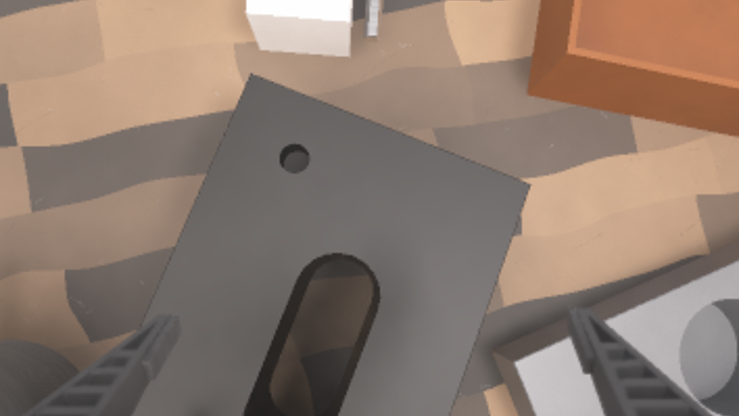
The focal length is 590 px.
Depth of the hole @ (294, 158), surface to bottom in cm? About 1.4 cm.
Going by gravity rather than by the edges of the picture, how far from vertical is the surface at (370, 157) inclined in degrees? About 90°.
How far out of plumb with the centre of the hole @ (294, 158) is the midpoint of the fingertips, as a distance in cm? About 5.8 cm.
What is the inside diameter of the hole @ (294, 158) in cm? About 1.1 cm.
